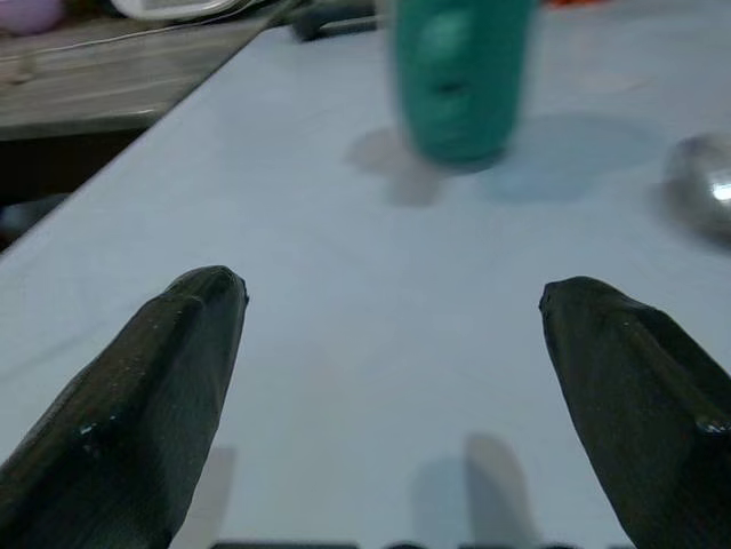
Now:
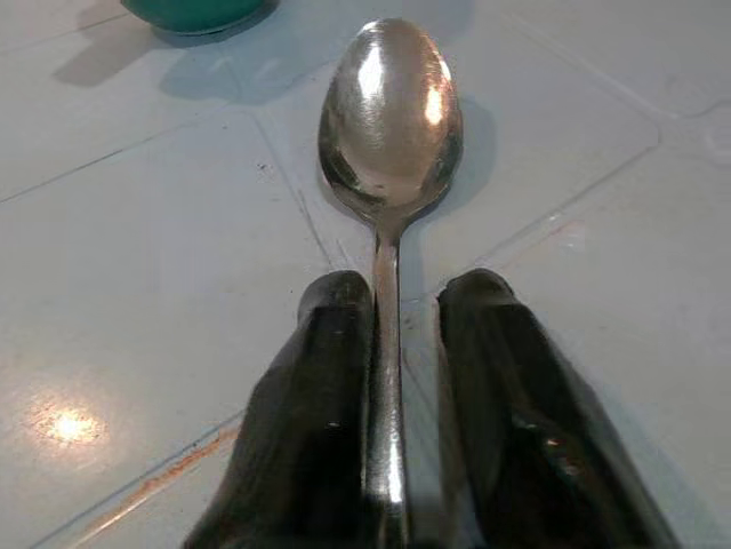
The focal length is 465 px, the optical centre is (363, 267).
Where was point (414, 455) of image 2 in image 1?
out of view
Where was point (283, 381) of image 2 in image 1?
on the gripper
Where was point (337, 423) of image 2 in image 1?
on the gripper
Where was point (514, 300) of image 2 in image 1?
on the gripper
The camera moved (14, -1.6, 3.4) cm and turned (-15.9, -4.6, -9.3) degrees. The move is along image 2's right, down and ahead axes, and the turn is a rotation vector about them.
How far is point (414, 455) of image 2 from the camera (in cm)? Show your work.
Same point in image 1: out of view, so can't triangulate
Estimated depth ≈ 8.8 cm
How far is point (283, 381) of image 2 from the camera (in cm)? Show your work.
Same point in image 1: it moves with the camera, so can't triangulate
Estimated depth ≈ 6.9 cm
